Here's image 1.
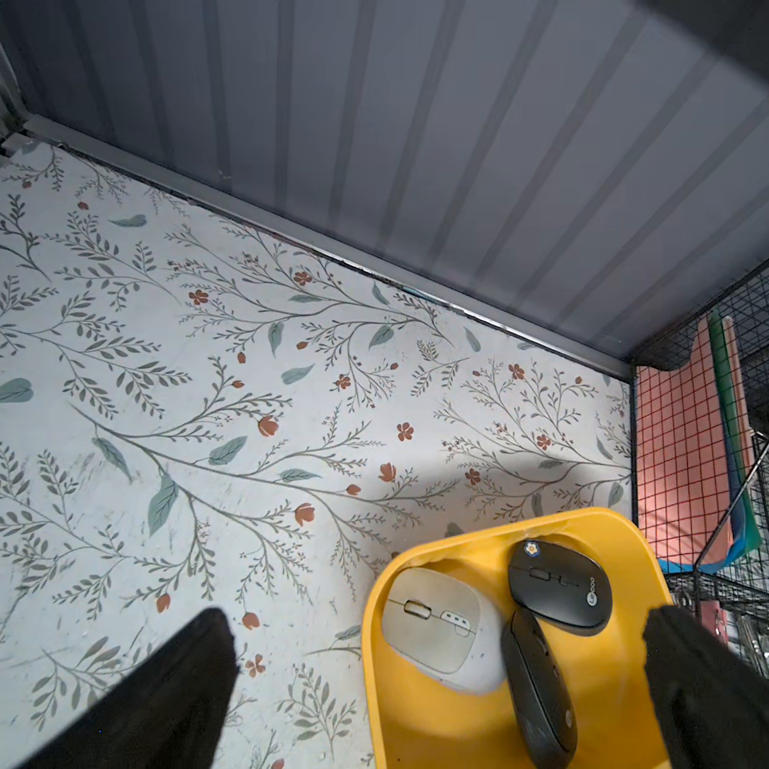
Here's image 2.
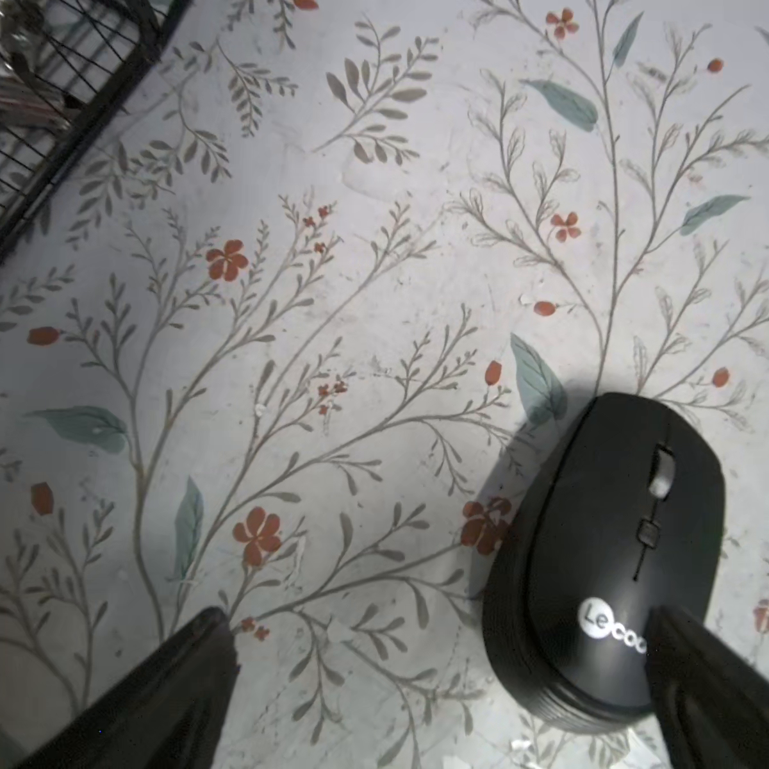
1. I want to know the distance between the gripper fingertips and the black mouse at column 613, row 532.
0.059 meters
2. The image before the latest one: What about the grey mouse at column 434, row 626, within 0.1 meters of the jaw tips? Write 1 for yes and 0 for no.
0
